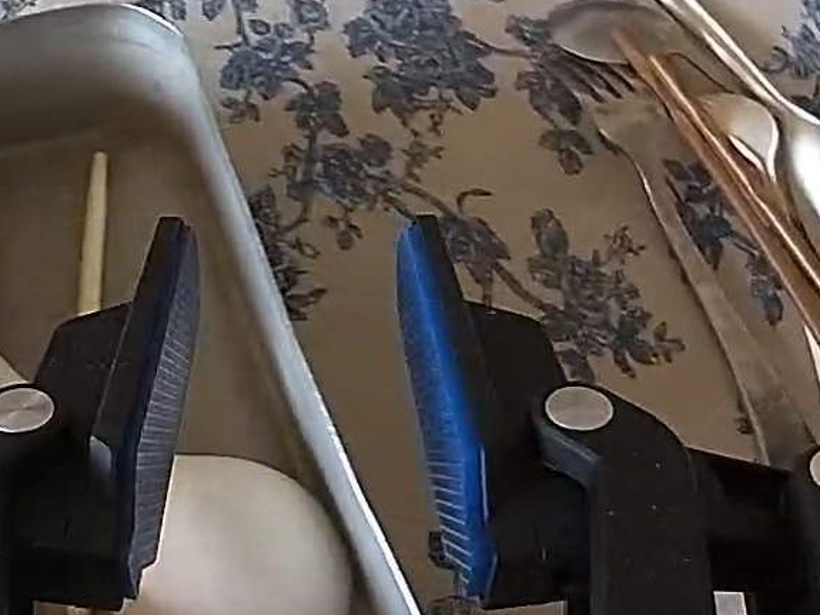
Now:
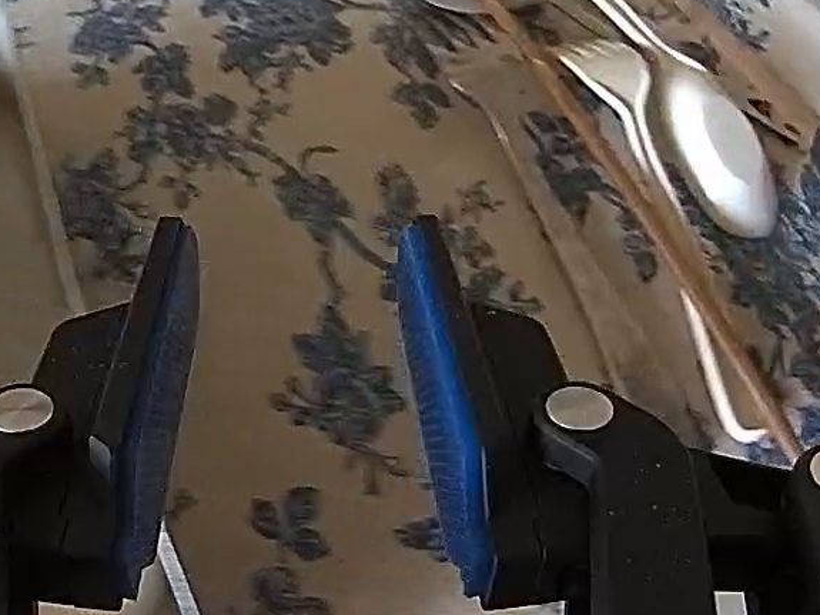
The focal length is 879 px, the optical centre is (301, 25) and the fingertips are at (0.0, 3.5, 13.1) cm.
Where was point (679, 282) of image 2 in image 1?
[805, 324]
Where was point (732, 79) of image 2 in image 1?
out of view
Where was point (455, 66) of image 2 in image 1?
[603, 115]
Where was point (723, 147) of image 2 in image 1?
out of view
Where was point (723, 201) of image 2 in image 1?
out of view
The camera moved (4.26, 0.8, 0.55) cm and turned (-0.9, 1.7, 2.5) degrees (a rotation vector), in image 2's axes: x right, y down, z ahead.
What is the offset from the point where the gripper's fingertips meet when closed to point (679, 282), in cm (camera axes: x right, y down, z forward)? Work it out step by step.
Same point in image 1: (805, 324)
Lens distortion: too large to triangulate
Estimated depth ~ 22.5 cm
Right of the camera ~ 10.7 cm
Down from the camera ~ 7.3 cm
From the fingertips = (right, down, depth) - fingertips = (10.7, 7.3, 22.5) - (0.0, 3.5, 13.1) = (10.7, 3.8, 9.4) cm
Between the fingers? no
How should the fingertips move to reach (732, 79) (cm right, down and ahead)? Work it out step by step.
Same point in image 1: out of view, so can't triangulate
Estimated depth ~ 28.1 cm
Right of the camera ~ 15.1 cm
Down from the camera ~ 1.9 cm
From the fingertips = (right, down, depth) - fingertips = (15.1, 1.9, 28.1) - (0.0, 3.5, 13.1) = (15.1, -1.6, 15.0) cm
Between the fingers? no
